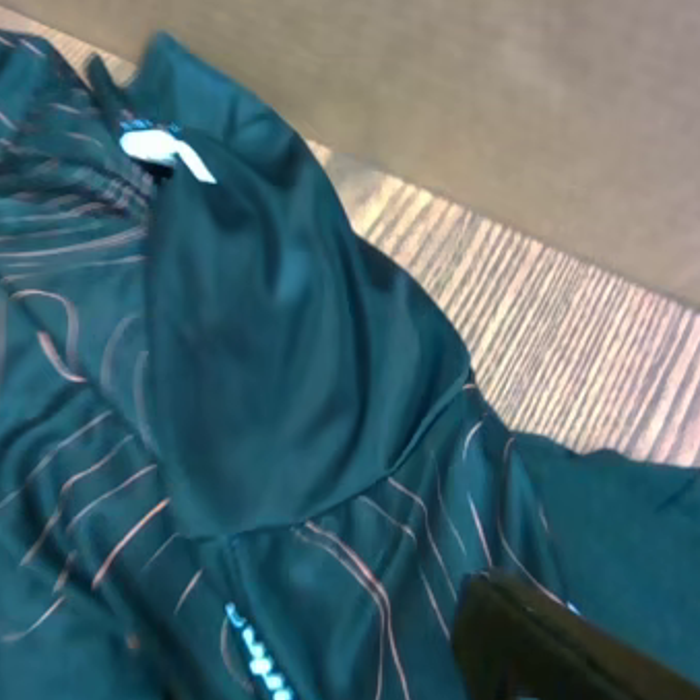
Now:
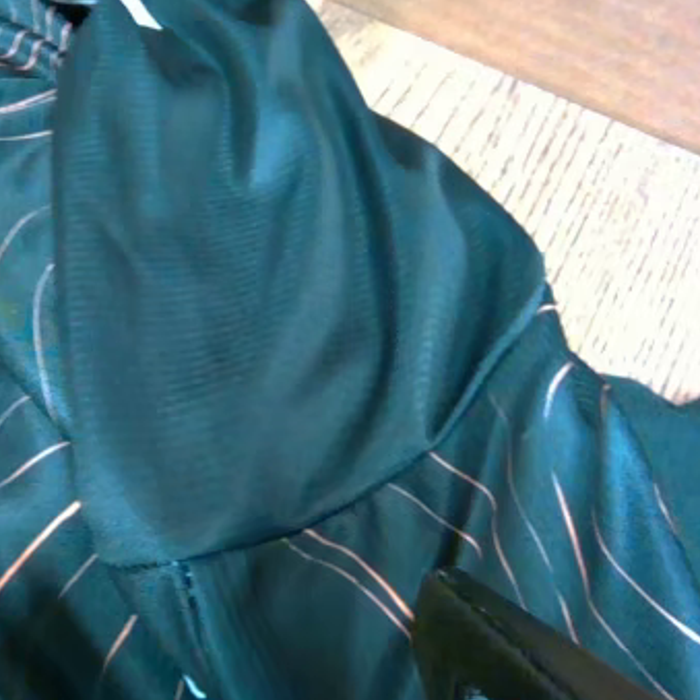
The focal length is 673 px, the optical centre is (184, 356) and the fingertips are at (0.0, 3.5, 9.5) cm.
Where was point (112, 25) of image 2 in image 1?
[185, 188]
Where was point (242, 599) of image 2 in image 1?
[265, 561]
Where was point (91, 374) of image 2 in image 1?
[173, 423]
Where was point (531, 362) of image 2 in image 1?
[454, 421]
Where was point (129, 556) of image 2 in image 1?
[197, 533]
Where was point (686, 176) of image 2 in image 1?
[599, 288]
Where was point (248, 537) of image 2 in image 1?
[270, 525]
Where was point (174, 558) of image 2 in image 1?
[224, 535]
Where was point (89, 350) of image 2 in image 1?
[171, 407]
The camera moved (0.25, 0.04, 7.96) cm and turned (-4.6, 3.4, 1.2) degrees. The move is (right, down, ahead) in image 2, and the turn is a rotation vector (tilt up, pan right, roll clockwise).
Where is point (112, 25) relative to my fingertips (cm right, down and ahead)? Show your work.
Match in image 1: (185, 188)
Lens distortion: small
Without the rotation = (185, 188) rotated by (4.6, -3.4, -1.2) degrees = (140, 129)
Parallax in y = 129 - 25 = 104 px
Pixels from centre = 129 - 356 = -227 px
Depth = (focal length * move down - pixels from centre * move ahead) / parallax = (673 * 0.04 - (-227) * 7.96) / 104 = (26.92 - (-1806.92)) / 104 = 1833.84 / 104 = 17.6 cm
Right of the camera = (x - centre x) * depth / focal length = (112 - 184) * 17.6 / 673 = -1.9 cm
Down from the camera = (y - centre y) * depth / focal length = (25 - 356) * 17.6 / 673 = -8.7 cm
From the fingertips = (right, down, depth) - fingertips = (-1.9, -8.7, 17.6) - (0.0, 3.5, 9.5) = (-1.9, -12.2, 8.1) cm
Between the fingers? no
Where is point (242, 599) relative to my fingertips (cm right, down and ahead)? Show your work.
Match in image 1: (265, 561)
Lens distortion: small
Without the rotation = (265, 561) rotated by (4.6, -3.4, -1.2) degrees = (227, 501)
Parallax in y = 501 - 599 = -98 px
Pixels from centre = 501 - 356 = 145 px
Depth = (focal length * move down - pixels from centre * move ahead) / parallax = (673 * 0.04 - 145 * 7.96) / (-98) = (26.92 - 1154.2) / (-98) = -1127.28 / (-98) = 11.5 cm
Right of the camera = (x - centre x) * depth / focal length = (242 - 184) * 11.5 / 673 = 1.0 cm
Down from the camera = (y - centre y) * depth / focal length = (599 - 356) * 11.5 / 673 = 4.2 cm
From the fingertips = (right, down, depth) - fingertips = (1.0, 4.2, 11.5) - (0.0, 3.5, 9.5) = (1.0, 0.7, 2.0) cm
Between the fingers? maybe
